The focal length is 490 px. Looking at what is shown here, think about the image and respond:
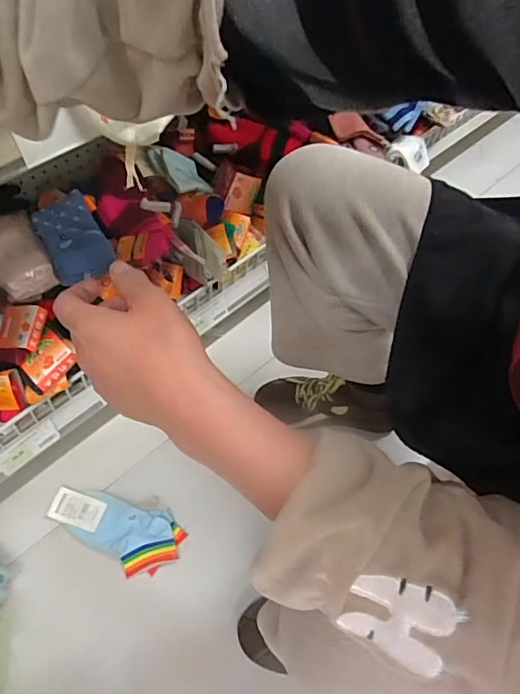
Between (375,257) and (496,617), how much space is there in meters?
0.364

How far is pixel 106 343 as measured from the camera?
0.907 feet

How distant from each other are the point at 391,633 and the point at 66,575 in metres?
0.593

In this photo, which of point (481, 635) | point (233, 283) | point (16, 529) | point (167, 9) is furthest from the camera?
point (233, 283)

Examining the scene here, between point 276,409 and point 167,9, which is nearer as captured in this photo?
point 167,9

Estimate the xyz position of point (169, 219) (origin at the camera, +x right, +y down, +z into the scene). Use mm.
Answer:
(-147, -203, 779)

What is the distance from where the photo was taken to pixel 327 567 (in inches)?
9.12

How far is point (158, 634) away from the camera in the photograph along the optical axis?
2.118 feet

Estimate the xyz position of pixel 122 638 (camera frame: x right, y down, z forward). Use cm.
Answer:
(-18.6, 39.1, 64.1)

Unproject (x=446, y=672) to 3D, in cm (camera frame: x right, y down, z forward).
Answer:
(8.1, 14.3, 22.3)

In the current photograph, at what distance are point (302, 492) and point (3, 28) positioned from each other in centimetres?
24.1

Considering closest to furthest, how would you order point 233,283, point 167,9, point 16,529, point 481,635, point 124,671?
point 167,9
point 481,635
point 124,671
point 16,529
point 233,283

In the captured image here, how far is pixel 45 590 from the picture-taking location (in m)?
0.663

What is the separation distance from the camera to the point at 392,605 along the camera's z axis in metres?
0.229

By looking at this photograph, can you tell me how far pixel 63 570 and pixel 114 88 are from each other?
26.24 inches

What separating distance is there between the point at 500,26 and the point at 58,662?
768mm

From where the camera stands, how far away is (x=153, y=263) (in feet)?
2.500

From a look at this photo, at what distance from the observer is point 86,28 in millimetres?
202

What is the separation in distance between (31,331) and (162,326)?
1.469 ft

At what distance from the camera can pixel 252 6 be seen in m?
0.198

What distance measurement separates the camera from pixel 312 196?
51.0 centimetres

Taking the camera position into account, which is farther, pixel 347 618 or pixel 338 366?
pixel 338 366

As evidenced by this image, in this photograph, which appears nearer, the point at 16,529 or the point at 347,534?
the point at 347,534
